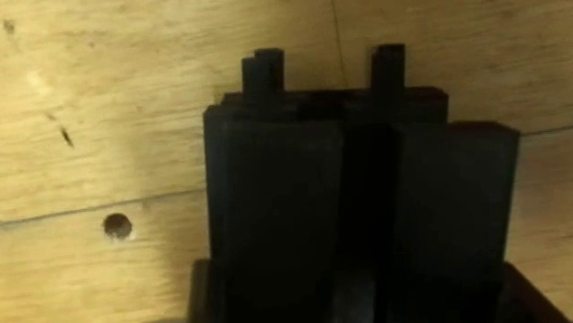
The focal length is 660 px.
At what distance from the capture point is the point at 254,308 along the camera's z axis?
0.469 ft

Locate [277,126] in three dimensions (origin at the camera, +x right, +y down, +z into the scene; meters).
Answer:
(-0.002, -0.007, 0.137)

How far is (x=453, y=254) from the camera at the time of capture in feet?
0.474

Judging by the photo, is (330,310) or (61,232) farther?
(61,232)

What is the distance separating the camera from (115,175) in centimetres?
21.3

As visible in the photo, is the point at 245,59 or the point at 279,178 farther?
the point at 245,59

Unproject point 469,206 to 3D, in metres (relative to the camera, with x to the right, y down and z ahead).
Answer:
(0.038, 0.010, 0.142)

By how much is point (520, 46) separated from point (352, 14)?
0.164ft

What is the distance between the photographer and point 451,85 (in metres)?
0.206

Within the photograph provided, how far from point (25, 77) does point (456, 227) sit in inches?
5.47

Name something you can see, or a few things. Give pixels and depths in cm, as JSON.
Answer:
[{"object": "black plate", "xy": [284, 211], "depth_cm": 13.9}]

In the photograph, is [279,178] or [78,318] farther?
[78,318]

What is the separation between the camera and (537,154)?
0.695ft

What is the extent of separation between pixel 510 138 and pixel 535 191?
83 millimetres

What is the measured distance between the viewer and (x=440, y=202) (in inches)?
5.56

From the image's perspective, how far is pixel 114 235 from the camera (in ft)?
0.716

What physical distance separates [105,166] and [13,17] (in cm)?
5.3

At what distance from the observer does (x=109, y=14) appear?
200 mm
